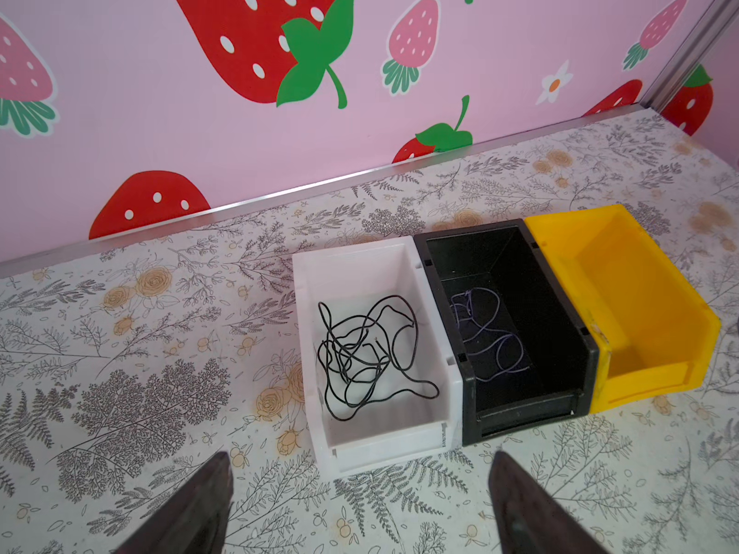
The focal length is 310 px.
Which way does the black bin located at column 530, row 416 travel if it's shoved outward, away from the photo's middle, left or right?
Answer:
right
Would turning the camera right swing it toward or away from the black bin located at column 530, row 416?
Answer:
toward
